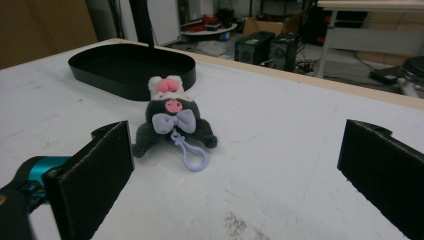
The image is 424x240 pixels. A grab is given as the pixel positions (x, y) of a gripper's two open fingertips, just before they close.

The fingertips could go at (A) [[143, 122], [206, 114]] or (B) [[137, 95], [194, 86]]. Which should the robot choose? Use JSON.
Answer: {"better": "A", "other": "slips"}

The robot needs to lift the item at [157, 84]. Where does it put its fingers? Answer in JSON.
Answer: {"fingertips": [[142, 121], [215, 117]]}

